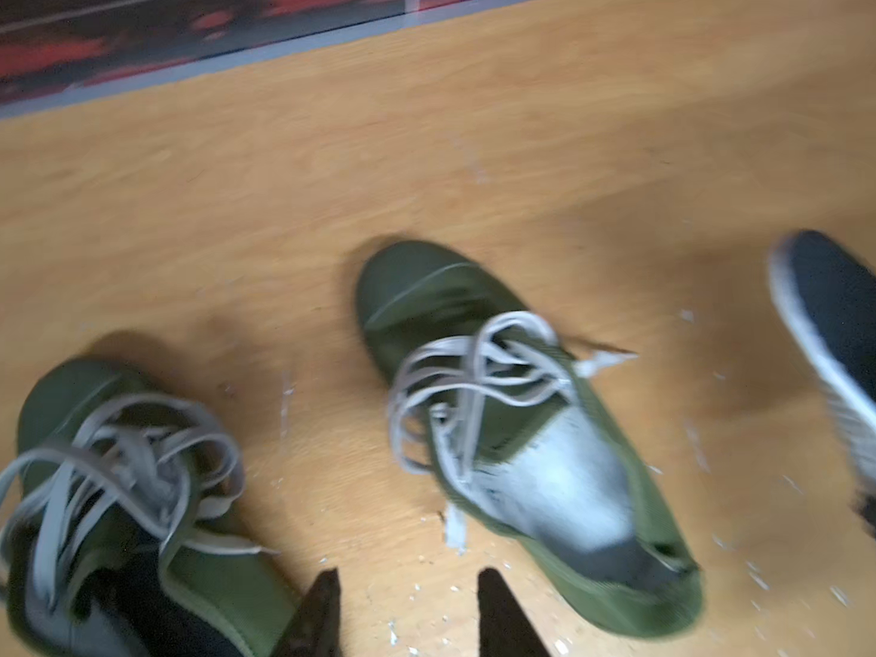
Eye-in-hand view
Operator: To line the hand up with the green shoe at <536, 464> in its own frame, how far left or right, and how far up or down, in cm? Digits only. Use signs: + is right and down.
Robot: +9, +8
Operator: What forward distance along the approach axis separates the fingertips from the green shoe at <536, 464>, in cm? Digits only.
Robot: 13
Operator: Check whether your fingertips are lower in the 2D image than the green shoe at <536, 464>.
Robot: yes
